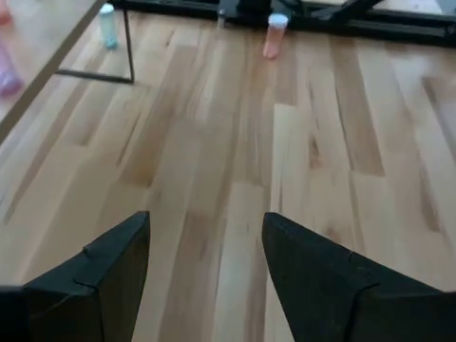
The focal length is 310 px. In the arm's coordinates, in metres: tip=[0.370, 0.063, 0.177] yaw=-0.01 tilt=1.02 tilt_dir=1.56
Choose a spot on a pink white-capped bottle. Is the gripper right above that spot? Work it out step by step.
Pink white-capped bottle: at (278, 19)
Spot straight below the gripper: (196, 336)
Error right in the picture ≈ 0.127 m
Error up in the picture ≈ 0.404 m
Picture right, in the arm's axes = (cos(yaw), sin(yaw)) = (cos(-0.01), sin(-0.01)) = (1.000, -0.010)
Picture up, in the arm's axes = (-sin(yaw), cos(yaw)) = (0.010, 1.000)
Move = error right × picture right + error up × picture up = 0.127 × (1.000, -0.010) + 0.404 × (0.010, 1.000) = (0.131, 0.403) m
New position = tip + move = (0.370, 0.063) + (0.131, 0.403) = (0.501, 0.466) m
Distance to move = √(0.131² + 0.403²) = 0.424 m
Lined up (within 0.02 m)? 0.424 ≥ 0.02, so no
